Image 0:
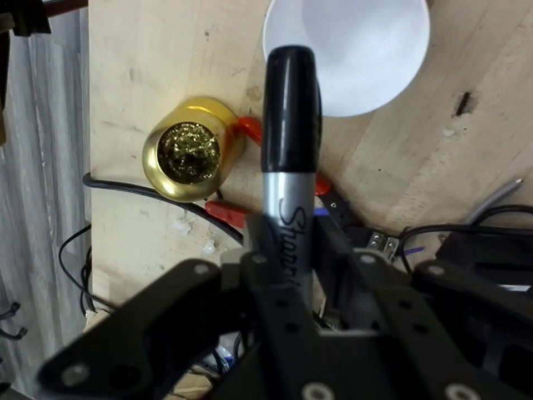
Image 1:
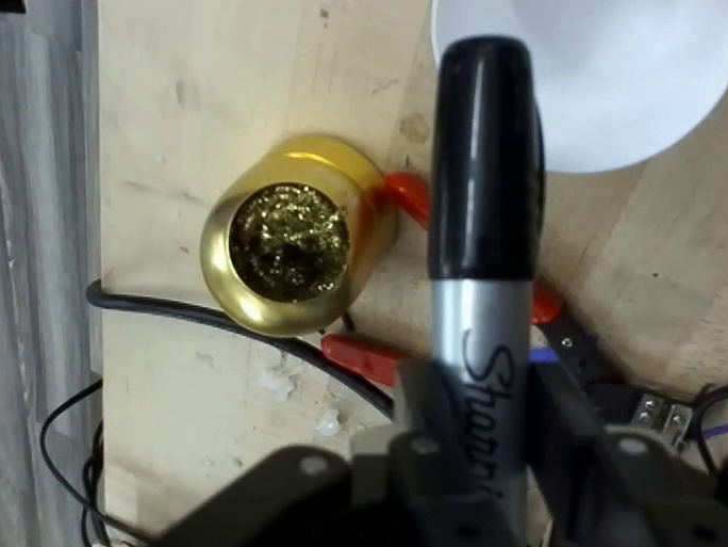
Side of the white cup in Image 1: right.
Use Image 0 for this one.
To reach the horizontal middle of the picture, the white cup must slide left.
